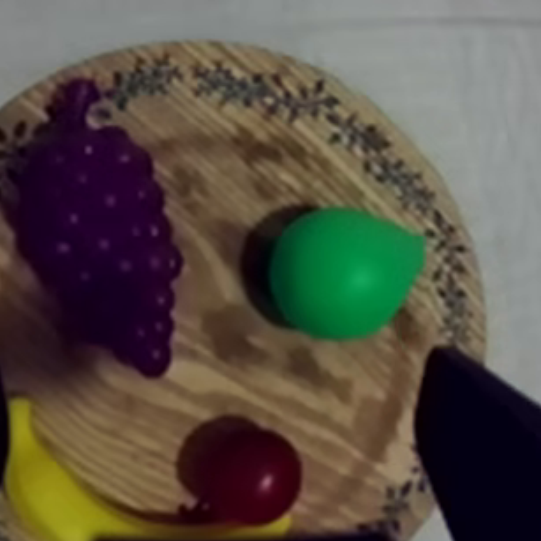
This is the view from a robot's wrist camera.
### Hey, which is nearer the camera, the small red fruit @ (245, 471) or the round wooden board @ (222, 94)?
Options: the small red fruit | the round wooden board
the small red fruit

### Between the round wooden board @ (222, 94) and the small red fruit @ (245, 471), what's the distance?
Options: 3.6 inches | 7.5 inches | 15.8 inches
7.5 inches

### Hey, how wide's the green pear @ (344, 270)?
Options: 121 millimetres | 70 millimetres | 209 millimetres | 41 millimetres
70 millimetres

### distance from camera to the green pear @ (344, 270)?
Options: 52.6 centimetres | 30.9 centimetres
30.9 centimetres

